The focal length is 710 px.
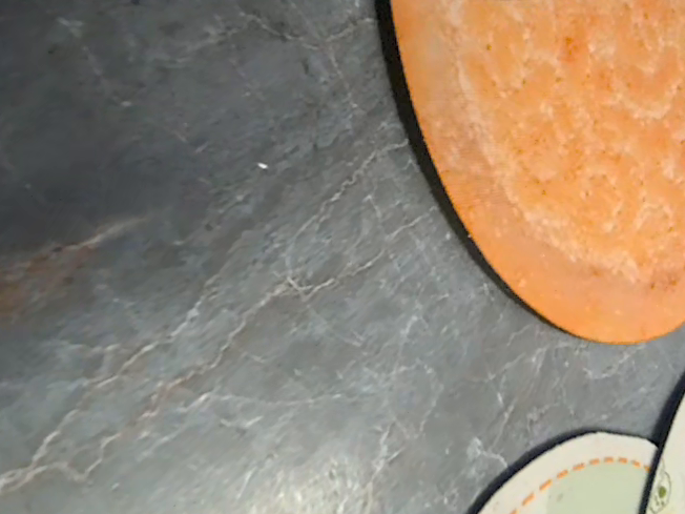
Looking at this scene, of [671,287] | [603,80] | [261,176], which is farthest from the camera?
[671,287]

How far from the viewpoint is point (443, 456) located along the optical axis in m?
0.194

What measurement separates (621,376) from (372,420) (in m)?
0.103

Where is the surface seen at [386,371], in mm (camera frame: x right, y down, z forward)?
(12, 26, 182)

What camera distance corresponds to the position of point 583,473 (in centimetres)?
22.3

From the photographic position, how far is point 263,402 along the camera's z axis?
0.164 metres

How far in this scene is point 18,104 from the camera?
0.133 metres

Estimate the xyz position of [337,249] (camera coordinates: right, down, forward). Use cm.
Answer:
(0.0, -0.2, 17.2)

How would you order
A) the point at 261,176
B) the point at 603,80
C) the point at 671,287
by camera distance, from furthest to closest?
1. the point at 671,287
2. the point at 603,80
3. the point at 261,176

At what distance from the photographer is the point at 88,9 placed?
138 mm

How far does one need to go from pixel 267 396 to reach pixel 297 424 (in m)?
0.010

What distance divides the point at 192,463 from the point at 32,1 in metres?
0.091

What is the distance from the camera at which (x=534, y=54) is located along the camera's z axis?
19.6 cm

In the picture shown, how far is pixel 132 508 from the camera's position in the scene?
0.150 meters

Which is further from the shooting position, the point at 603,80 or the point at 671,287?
the point at 671,287

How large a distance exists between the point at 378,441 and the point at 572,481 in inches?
2.99

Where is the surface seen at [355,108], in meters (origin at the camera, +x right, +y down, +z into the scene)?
(0.004, -0.034, 0.172)

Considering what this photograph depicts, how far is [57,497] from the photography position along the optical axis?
142 millimetres

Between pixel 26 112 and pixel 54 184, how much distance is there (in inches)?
0.51

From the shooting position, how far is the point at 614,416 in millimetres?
234

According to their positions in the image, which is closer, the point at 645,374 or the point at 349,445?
the point at 349,445

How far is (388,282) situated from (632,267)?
3.85 inches

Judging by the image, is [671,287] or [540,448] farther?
[671,287]
